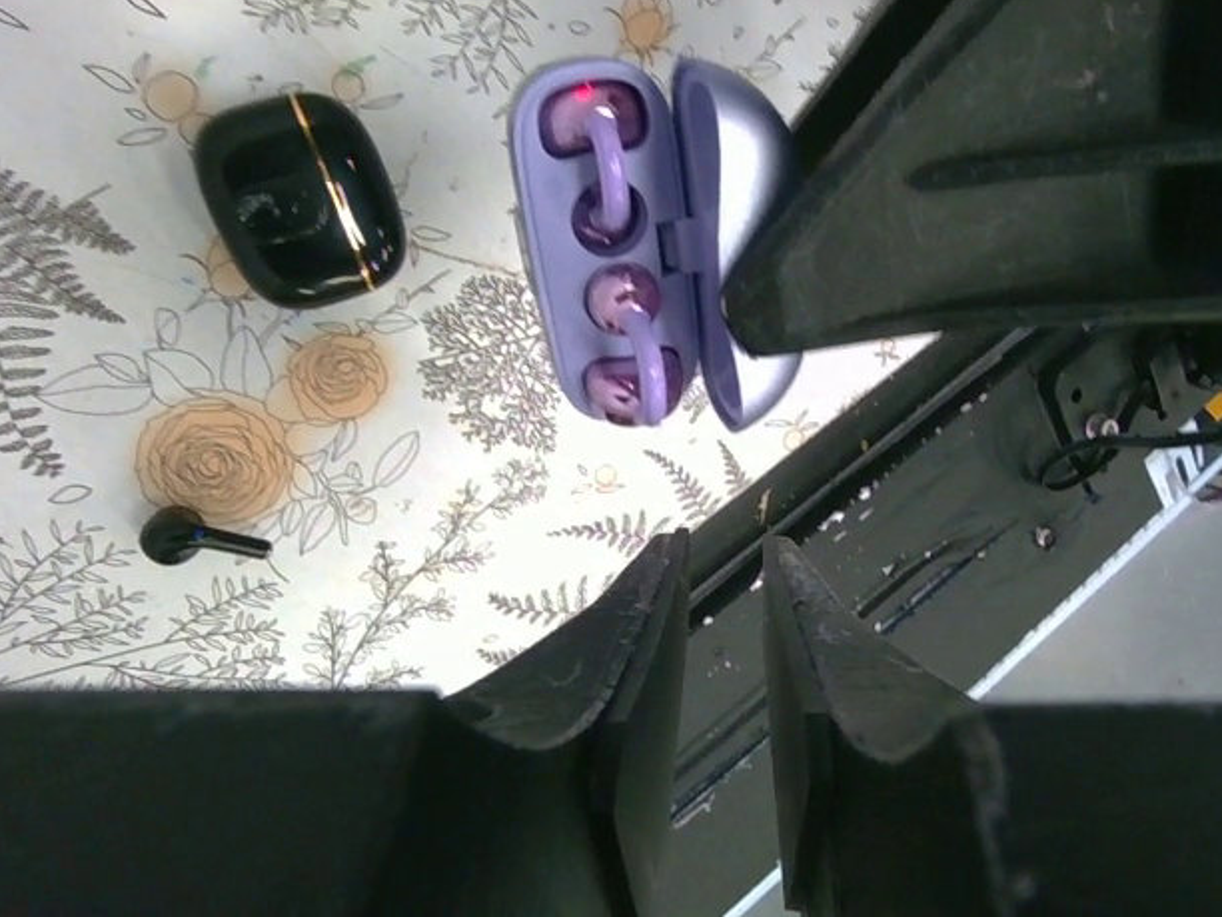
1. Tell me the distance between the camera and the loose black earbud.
roughly 0.231 meters
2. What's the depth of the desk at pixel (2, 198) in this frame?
roughly 0.211 meters
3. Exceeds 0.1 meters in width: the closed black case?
no
